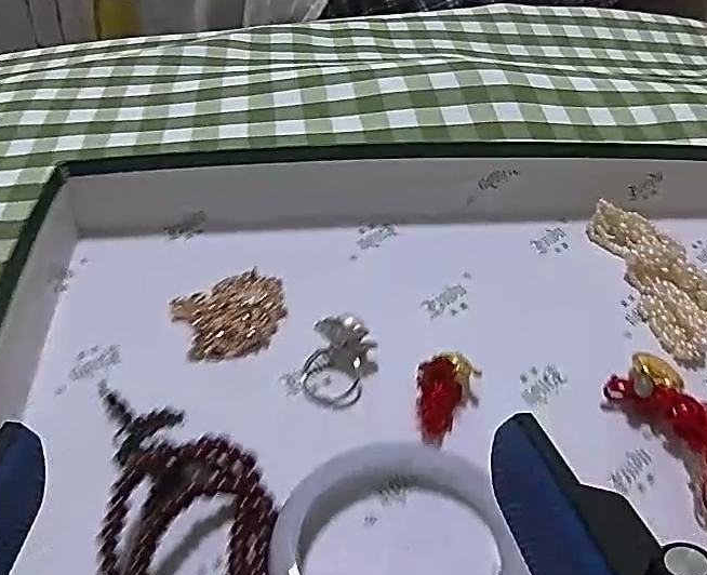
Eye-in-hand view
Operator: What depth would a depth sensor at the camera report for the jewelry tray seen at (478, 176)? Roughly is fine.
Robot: roughly 0.26 m
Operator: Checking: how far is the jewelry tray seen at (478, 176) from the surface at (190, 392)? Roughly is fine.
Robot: roughly 0.14 m
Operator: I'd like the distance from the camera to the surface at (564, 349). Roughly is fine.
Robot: roughly 0.22 m
